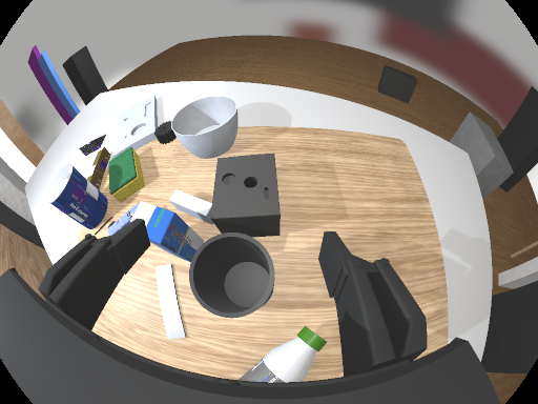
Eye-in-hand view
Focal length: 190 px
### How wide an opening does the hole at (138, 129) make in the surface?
approx. 1.7 inches

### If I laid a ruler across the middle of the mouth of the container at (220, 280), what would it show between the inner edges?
approx. 2.3 inches

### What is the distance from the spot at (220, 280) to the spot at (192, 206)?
approx. 3.9 inches

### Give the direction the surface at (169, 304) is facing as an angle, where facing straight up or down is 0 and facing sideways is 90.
approx. 0°

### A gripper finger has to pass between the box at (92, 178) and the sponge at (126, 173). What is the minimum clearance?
approx. 1.9 inches

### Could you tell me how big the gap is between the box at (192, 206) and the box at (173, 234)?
approx. 1.0 inches

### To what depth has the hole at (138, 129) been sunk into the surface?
approx. 0.4 inches

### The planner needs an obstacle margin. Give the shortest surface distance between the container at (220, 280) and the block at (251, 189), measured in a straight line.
approx. 1.1 inches

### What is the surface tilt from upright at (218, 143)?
approx. 10°

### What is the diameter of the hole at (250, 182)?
approx. 0.6 inches

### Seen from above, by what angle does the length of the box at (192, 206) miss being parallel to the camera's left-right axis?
approx. 22°

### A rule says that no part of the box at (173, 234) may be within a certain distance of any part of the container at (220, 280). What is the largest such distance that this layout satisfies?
approx. 1.5 inches

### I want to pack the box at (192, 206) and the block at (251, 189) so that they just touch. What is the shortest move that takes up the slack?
approx. 0.4 inches

